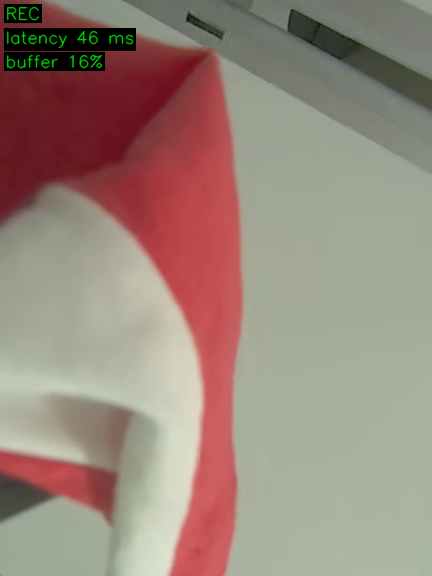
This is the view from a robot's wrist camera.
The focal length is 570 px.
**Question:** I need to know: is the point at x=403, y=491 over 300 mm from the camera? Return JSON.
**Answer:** {"estimate": true}

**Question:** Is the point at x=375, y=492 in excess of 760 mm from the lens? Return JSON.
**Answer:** {"estimate": false}

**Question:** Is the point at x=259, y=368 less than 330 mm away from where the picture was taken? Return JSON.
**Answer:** {"estimate": false}

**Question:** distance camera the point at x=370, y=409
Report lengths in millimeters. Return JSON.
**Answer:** {"estimate_mm": 534}

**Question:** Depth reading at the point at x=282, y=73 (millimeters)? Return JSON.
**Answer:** {"estimate_mm": 475}

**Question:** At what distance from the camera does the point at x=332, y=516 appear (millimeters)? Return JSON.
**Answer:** {"estimate_mm": 593}

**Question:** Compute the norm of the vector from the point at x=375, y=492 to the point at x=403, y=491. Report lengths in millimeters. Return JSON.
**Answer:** {"estimate_mm": 28}

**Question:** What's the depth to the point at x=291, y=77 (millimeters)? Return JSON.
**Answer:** {"estimate_mm": 473}

